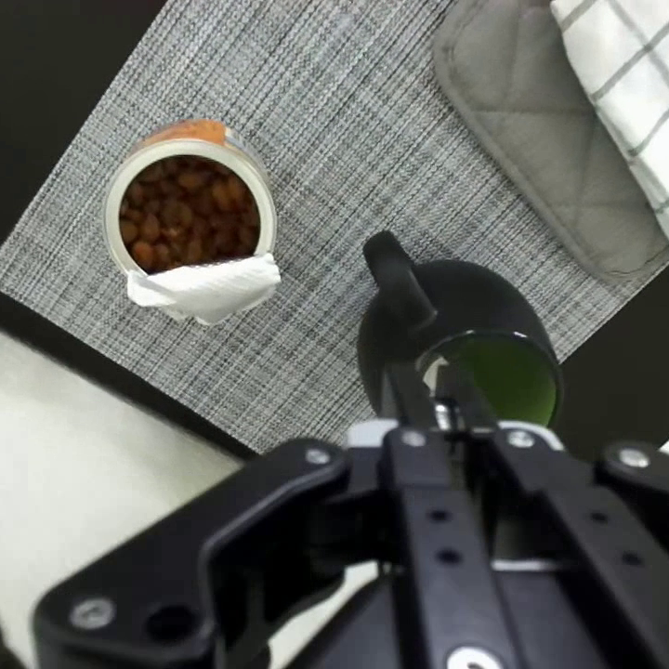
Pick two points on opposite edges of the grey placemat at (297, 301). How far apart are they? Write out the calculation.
Real size ~ 25.1 cm
Edge pixels: (216, 424), (439, 91)
Size in the image = sqrt((439 - 216)**2 + (424 - 91)**2) = 401 px
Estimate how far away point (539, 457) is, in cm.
12.2
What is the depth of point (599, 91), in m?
0.346
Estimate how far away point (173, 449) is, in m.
0.454
